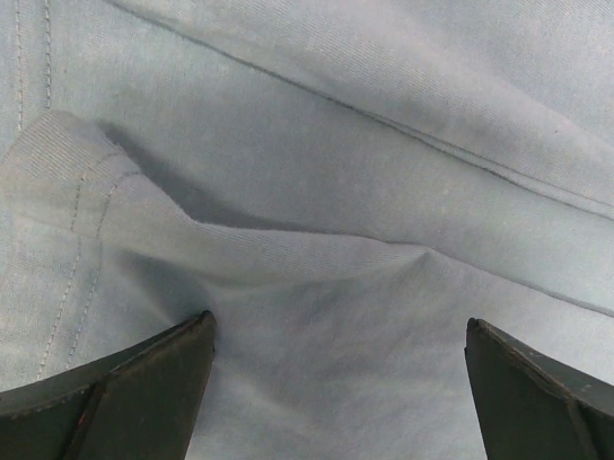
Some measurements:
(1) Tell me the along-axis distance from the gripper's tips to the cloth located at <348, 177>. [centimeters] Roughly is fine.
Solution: 4 cm.
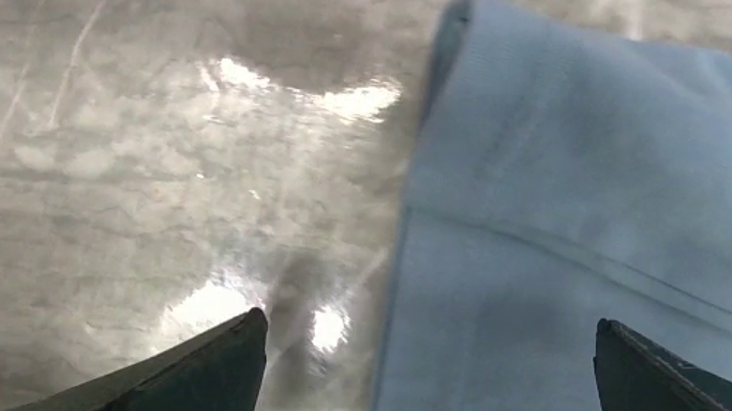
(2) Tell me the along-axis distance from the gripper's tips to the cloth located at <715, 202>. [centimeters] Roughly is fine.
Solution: 3 cm.
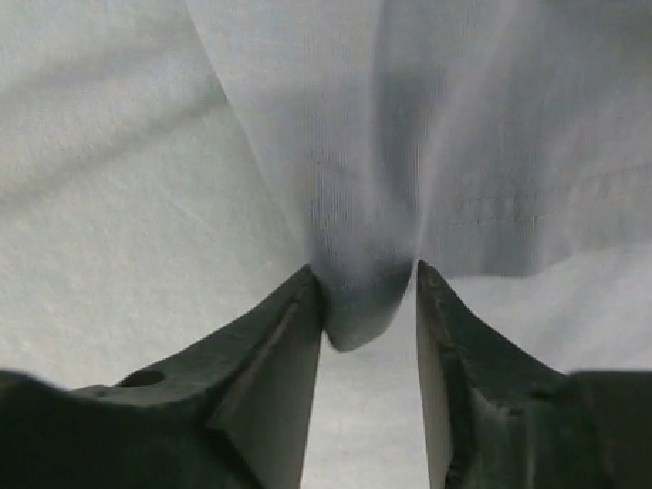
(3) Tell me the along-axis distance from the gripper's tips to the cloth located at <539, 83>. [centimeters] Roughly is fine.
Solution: 4 cm.
